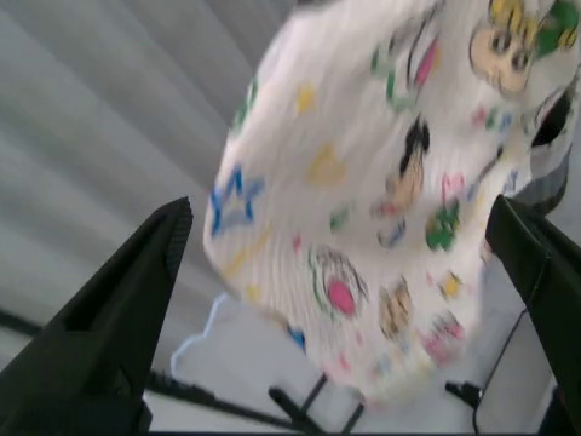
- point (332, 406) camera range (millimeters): 1095
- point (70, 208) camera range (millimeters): 1105
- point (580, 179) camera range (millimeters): 1100
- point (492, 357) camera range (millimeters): 965
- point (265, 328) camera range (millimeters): 1376
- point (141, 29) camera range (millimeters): 1062
